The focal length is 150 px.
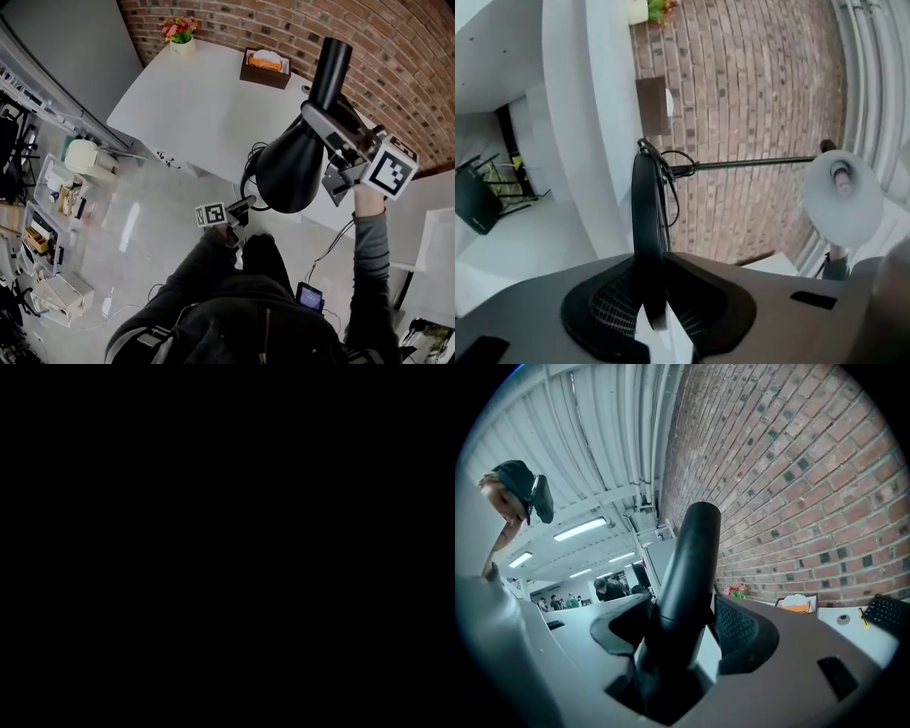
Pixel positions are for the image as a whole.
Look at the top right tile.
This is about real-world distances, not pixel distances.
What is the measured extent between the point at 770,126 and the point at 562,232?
41.35 inches

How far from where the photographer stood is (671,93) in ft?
1.888

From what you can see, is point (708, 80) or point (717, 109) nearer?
point (708, 80)

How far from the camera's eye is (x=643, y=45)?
18.26 inches

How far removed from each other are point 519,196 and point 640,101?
741 mm

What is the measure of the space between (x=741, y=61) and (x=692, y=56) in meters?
0.244

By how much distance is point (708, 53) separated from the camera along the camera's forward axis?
0.539 metres

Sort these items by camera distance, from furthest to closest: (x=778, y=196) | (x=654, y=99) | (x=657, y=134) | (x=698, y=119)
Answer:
(x=778, y=196), (x=698, y=119), (x=657, y=134), (x=654, y=99)

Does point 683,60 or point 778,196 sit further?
point 778,196

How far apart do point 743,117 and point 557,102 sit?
0.780m

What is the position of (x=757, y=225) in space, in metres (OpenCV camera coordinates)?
(0.557, 0.315, 1.051)

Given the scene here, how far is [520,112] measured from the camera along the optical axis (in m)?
0.359

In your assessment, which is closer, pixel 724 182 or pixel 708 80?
pixel 708 80

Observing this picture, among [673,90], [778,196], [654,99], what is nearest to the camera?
[654,99]

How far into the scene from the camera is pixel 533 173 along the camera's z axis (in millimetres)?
485

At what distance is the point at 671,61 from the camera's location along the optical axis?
520 mm

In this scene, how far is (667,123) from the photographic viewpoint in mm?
480

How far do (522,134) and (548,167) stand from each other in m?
0.224

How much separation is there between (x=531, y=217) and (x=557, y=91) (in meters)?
0.601

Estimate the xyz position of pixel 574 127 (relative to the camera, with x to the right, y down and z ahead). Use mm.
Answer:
(-83, -44, 92)

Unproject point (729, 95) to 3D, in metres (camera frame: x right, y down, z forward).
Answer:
(0.234, -0.399, 0.639)

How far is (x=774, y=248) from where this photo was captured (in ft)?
4.162

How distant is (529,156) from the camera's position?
0.450 m
